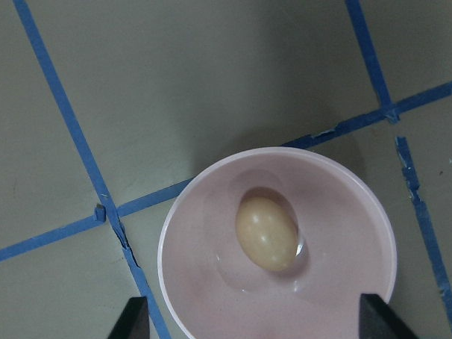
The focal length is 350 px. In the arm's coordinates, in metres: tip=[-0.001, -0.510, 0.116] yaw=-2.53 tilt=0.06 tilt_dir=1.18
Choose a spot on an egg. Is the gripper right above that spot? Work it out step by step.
Egg: pixel (265, 231)
Going straight down, the gripper lands at: (248, 242)
Offset right in the image ≈ 0.012 m
Offset up in the image ≈ 0.009 m
Image right, in the arm's axes = (cos(yaw), sin(yaw)) = (cos(-2.53), sin(-2.53)) = (-0.819, -0.574)
Image up, in the arm's axes = (-sin(yaw), cos(yaw)) = (0.574, -0.819)
Move = offset right × image right + offset up × image up = 0.012 × (-0.819, -0.574) + 0.009 × (0.574, -0.819) = (-0.005, -0.014) m
Target = tip + move = (-0.001, -0.510) + (-0.005, -0.014) = (-0.006, -0.524) m
Length of the move = √((-0.005)² + (-0.014)²) = 0.015 m
Lined up (within 0.02 m)? 0.015 < 0.02, so yes
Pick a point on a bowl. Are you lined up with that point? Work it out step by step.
Bowl: pixel (239, 310)
Going straight down, the gripper lands at: (248, 242)
Offset right in the image ≈ -0.007 m
Offset up in the image ≈ -0.056 m
Image right, in the arm's axes = (cos(yaw), sin(yaw)) = (cos(-2.53), sin(-2.53)) = (-0.819, -0.574)
Image up, in the arm's axes = (-sin(yaw), cos(yaw)) = (0.574, -0.819)
Move = offset right × image right + offset up × image up = -0.007 × (-0.819, -0.574) + (-0.056) × (0.574, -0.819) = (-0.026, 0.050) m
Target = tip + move = (-0.001, -0.510) + (-0.026, 0.050) = (-0.027, -0.460) m
Length of the move = √((-0.026)² + 0.050²) = 0.056 m
Lined up (within 0.02 m)? 0.056 ≥ 0.02, so no
